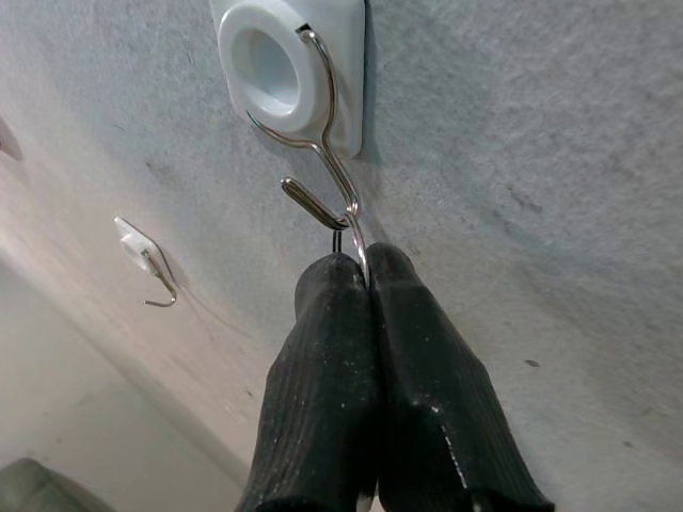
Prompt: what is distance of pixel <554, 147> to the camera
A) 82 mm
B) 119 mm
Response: A

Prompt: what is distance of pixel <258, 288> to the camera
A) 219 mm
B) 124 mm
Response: A

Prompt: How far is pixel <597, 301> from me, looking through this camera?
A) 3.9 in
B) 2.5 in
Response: A

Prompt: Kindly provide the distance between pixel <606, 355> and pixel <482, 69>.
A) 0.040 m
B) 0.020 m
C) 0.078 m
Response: C

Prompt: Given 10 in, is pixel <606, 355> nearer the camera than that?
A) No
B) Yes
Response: B

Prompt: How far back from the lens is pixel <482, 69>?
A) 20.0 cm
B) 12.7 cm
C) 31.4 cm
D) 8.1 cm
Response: D

